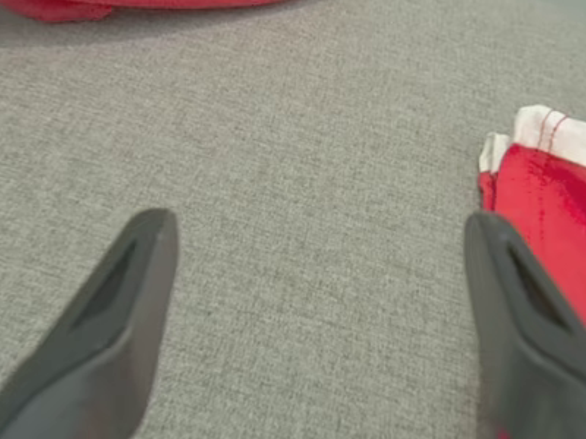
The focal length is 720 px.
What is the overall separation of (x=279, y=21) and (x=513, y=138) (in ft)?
0.38

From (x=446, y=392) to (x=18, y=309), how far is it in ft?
0.40

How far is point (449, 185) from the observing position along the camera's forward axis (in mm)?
264

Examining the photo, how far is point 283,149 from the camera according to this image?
0.26m

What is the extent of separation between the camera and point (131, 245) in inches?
3.86

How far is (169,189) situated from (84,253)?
1.45 inches

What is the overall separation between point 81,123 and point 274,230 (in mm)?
78

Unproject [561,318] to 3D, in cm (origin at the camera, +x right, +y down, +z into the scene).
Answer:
(3.1, 1.2, 8.4)

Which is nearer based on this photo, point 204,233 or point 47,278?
point 47,278

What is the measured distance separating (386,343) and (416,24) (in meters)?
0.19

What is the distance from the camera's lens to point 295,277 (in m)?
0.22

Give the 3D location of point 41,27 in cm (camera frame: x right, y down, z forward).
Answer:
(-9.9, -7.6, 28.0)

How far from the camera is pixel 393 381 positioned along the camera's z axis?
20.5 cm

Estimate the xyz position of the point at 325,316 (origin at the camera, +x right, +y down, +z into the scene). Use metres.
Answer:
(0.010, 0.029, 0.214)

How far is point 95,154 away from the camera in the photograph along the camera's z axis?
239mm

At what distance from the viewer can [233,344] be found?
203mm

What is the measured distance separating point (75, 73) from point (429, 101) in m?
0.14

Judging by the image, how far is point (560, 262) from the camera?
24.0cm

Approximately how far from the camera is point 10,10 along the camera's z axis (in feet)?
0.93

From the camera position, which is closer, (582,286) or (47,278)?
(47,278)
